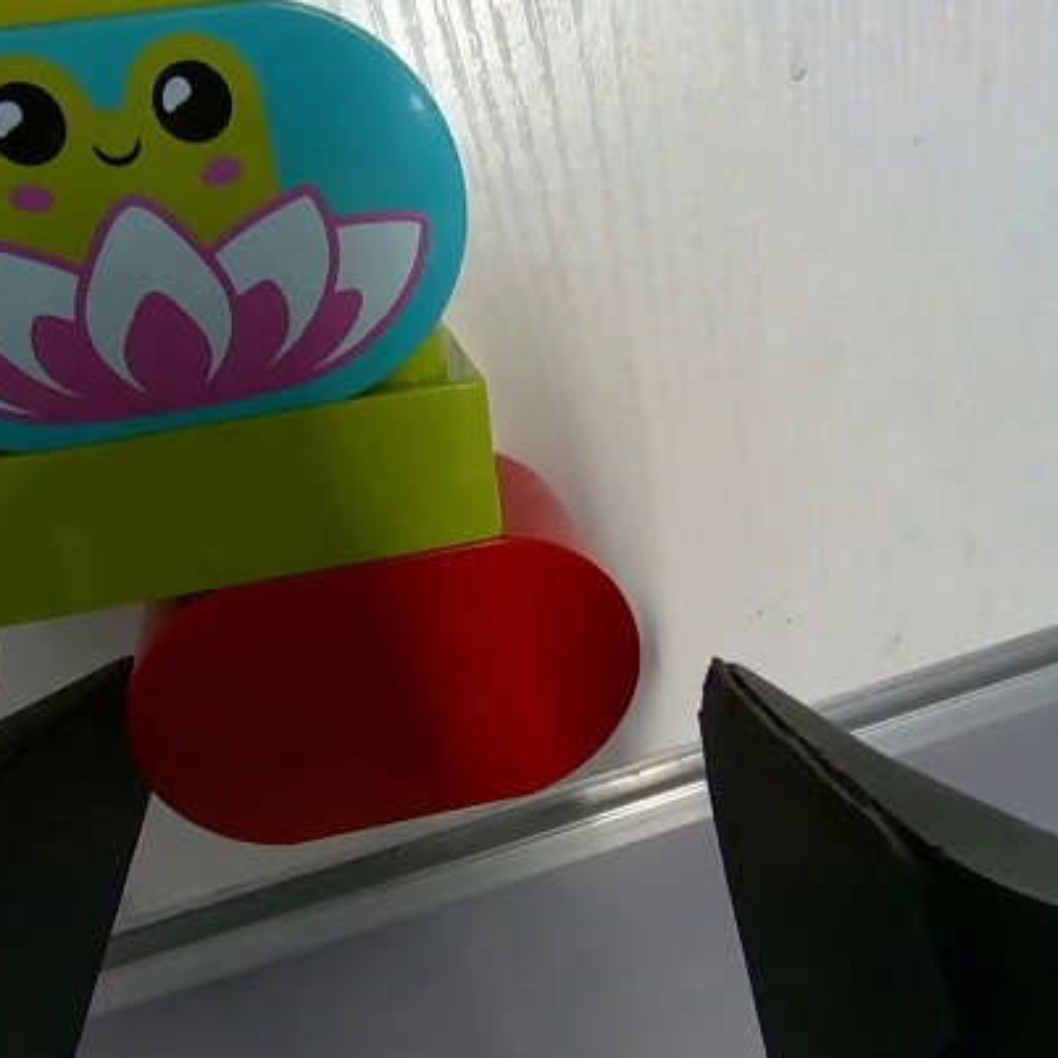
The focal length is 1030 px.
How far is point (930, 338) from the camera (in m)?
0.156
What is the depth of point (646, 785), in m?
0.198
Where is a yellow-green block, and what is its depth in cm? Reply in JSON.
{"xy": [196, 503], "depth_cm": 11.2}
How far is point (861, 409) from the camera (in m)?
0.160
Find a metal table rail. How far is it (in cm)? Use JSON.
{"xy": [998, 680], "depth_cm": 20.2}
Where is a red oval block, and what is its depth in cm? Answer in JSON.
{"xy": [388, 685], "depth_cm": 12.5}
